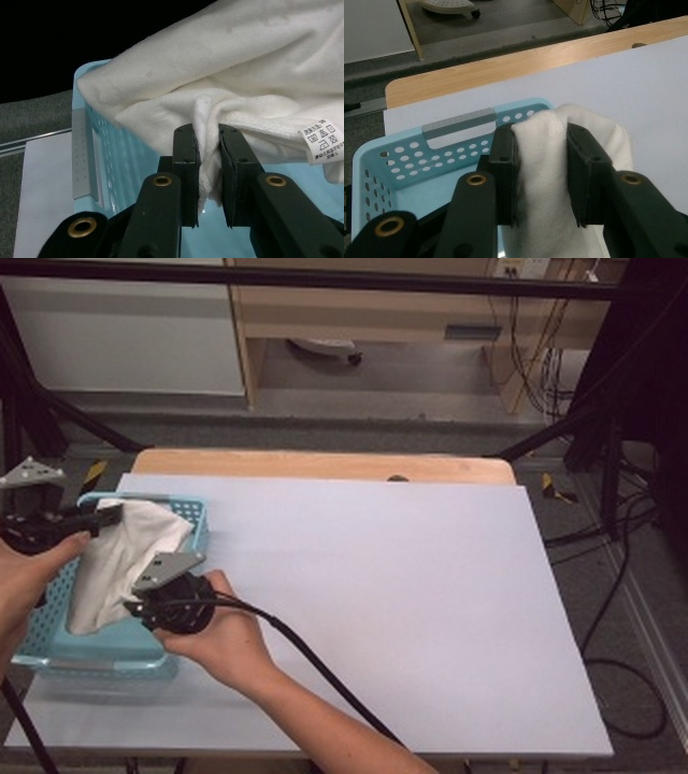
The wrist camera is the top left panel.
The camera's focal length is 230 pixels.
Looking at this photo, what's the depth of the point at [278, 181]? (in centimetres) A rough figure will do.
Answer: 7 centimetres.
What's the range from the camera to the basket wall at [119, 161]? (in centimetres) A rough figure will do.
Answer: 25 centimetres.
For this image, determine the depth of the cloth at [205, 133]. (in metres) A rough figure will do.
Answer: 0.10 metres.
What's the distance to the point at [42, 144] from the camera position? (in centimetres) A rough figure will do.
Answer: 27 centimetres.
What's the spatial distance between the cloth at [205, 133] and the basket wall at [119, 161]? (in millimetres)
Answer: 172 millimetres.
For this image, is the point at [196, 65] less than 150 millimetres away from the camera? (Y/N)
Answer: Y.
